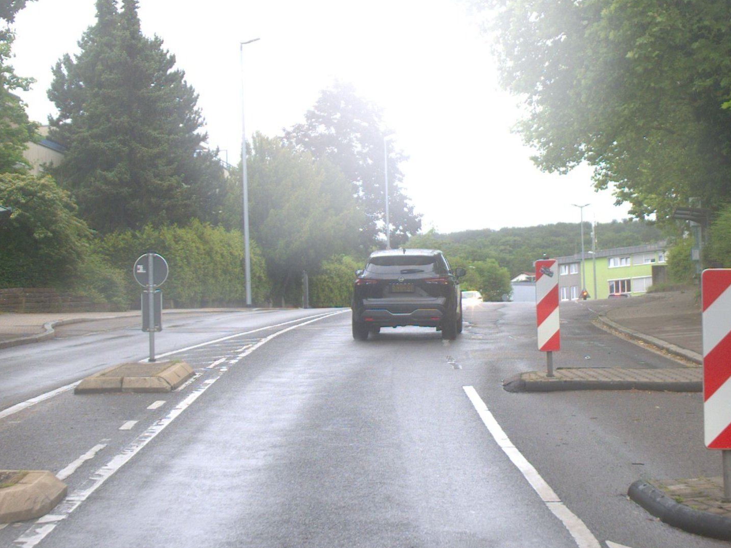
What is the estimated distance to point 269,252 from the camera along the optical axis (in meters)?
78.6

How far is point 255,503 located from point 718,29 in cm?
3386

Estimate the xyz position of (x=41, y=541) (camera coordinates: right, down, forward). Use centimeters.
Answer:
(-185, 151, 995)

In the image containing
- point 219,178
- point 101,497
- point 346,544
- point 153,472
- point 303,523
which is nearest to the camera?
point 346,544

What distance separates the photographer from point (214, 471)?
12335 mm

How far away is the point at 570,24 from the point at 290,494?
95.4 ft

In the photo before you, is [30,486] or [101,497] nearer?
[30,486]

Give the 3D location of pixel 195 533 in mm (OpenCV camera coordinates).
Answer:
(-942, 1431, 9682)

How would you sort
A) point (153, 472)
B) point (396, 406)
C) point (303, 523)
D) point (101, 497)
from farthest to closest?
1. point (396, 406)
2. point (153, 472)
3. point (101, 497)
4. point (303, 523)

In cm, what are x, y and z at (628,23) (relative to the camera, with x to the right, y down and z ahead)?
(541, -511, 3614)

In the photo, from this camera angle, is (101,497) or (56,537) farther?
(101,497)

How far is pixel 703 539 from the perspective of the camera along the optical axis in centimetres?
968

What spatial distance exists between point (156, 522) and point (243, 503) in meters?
0.60

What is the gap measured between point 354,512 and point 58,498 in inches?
68.8

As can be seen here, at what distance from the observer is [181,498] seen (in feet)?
33.5

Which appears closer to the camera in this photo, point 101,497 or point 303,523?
point 303,523

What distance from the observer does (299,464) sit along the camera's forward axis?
40.9 ft

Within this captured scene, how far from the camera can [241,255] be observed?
7188cm

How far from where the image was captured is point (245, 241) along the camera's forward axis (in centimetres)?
7395

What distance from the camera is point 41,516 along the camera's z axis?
9.98m

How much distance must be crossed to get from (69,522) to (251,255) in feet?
210

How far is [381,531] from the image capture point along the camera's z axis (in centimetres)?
977

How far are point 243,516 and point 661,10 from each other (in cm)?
2645
